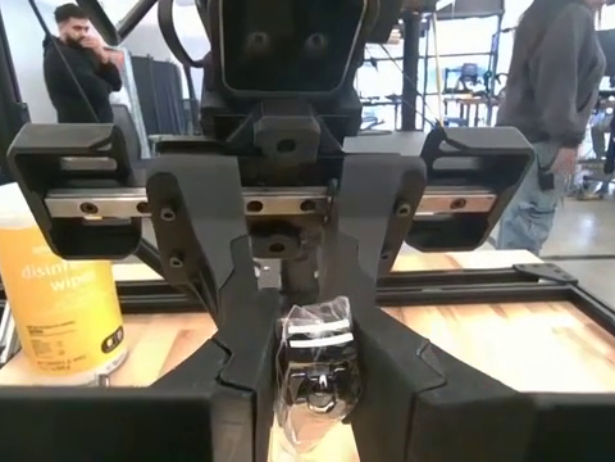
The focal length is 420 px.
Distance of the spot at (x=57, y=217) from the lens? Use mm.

It's about 152 millimetres away.

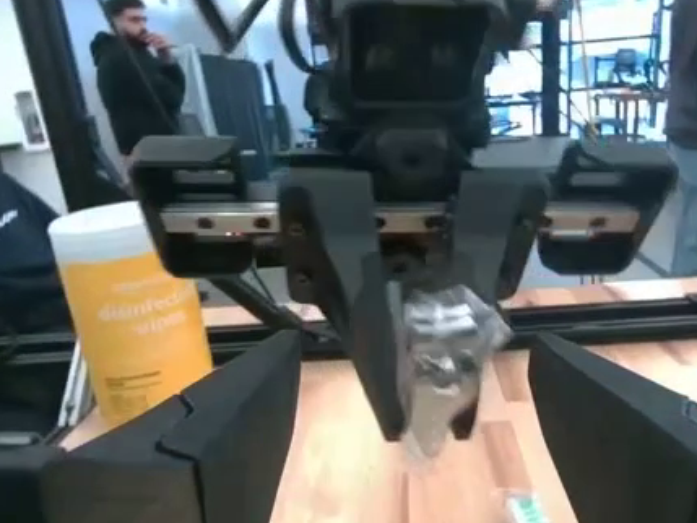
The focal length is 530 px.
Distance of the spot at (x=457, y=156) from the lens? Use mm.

It's about 186 millimetres away.

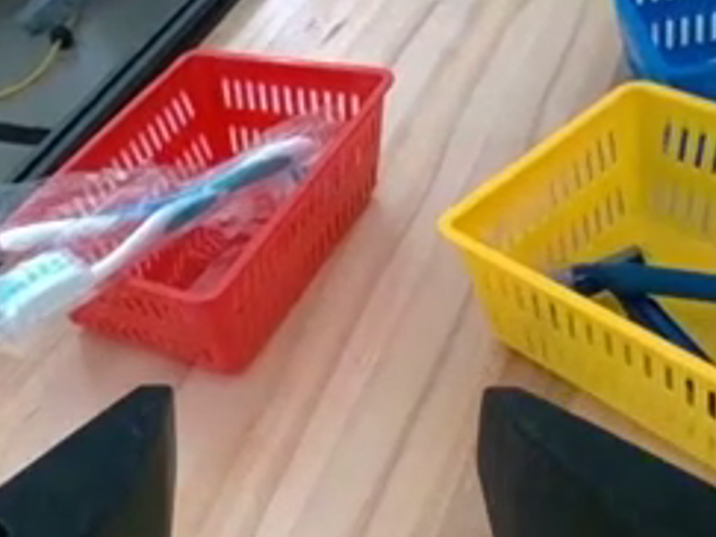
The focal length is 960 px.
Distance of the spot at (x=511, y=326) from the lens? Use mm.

It's about 344 millimetres away.

